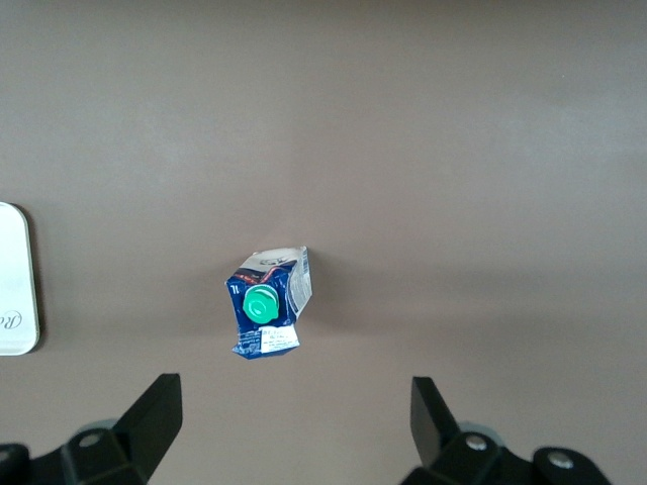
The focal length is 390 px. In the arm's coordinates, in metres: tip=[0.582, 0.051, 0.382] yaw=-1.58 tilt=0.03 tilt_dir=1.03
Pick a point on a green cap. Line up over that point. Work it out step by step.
Green cap: at (261, 297)
Where the gripper would land: (322, 259)
Gap right in the image ≈ -0.052 m
Gap up in the image ≈ -0.008 m
Image right, in the arm's axes = (cos(yaw), sin(yaw)) = (cos(-1.58), sin(-1.58)) = (-0.009, -1.000)
Image up, in the arm's axes = (-sin(yaw), cos(yaw)) = (1.000, -0.009)
Move = gap right * image right + gap up * image up = -0.052 * (-0.009, -1.000) + (-0.008) * (1.000, -0.009) = (-0.008, 0.052) m
Goal = tip + move = (0.582, 0.051) + (-0.008, 0.052) = (0.574, 0.103) m
Distance to move = sqrt((-0.008)^2 + 0.052^2) = 0.053 m
Already lined up (within 0.02 m)? 0.053 >= 0.02, so no
